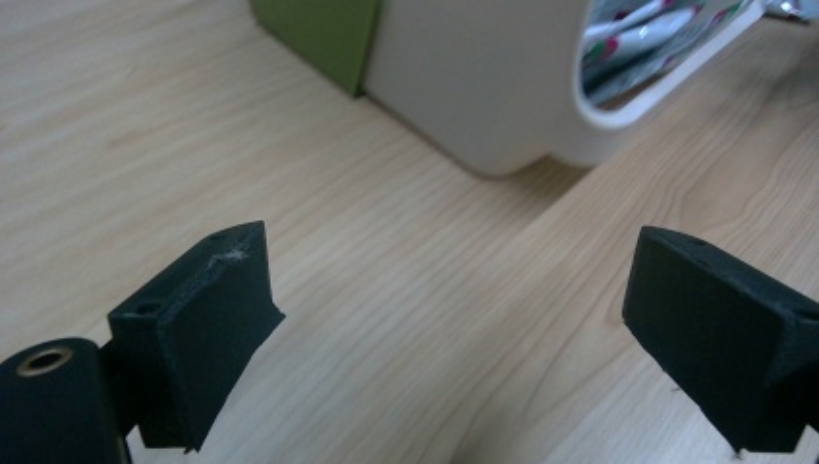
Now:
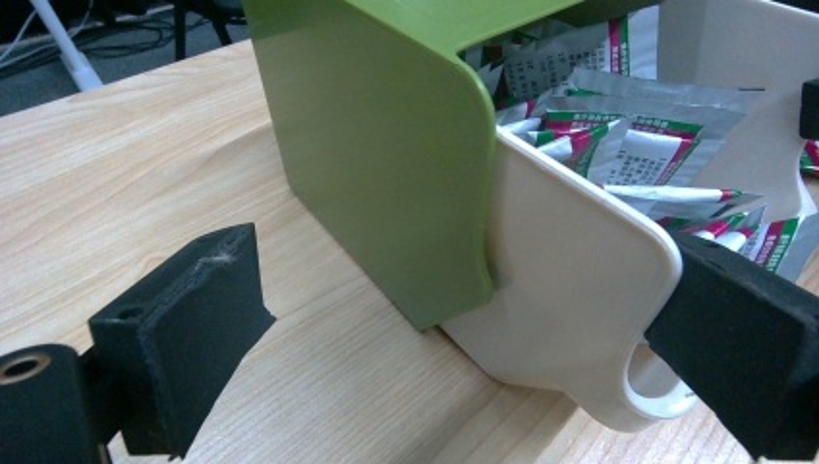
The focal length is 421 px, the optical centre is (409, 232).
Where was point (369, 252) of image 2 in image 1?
[311, 34]
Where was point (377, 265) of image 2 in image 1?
[318, 46]
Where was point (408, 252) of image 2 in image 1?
[330, 0]
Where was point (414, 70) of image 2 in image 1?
out of view
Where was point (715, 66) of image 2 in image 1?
out of view
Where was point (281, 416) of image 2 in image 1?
[239, 148]
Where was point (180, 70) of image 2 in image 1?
out of view
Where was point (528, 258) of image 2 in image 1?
out of view
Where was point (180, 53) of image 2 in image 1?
out of view
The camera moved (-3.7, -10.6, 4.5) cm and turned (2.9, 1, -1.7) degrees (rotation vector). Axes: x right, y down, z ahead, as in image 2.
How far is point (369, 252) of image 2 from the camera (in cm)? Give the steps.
In image 1: (311, 34)
Lens distortion: small
Without the rotation = (311, 34) rotated by (-2.9, -1, 1.7) degrees = (311, 56)
Shift in y = 56 - 252 = -196 px
Pixels from centre = 56 - 232 = -176 px
Depth = (focal length × move down - pixels from centre × move ahead) / shift = (421 × (-10.6) - (-176) × 4.5) / (-196) = (-4462.6 - (-792)) / (-196) = -3670.6 / (-196) = 18.7 cm
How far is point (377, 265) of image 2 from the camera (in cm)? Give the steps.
In image 1: (318, 46)
Lens distortion: small
Without the rotation = (318, 46) rotated by (-2.9, -1, 1.7) degrees = (317, 68)
Shift in y = 68 - 265 = -197 px
Pixels from centre = 68 - 232 = -164 px
Depth = (focal length × move down - pixels from centre × move ahead) / shift = (421 × (-10.6) - (-164) × 4.5) / (-197) = (-4462.6 - (-738)) / (-197) = -3724.6 / (-197) = 18.9 cm
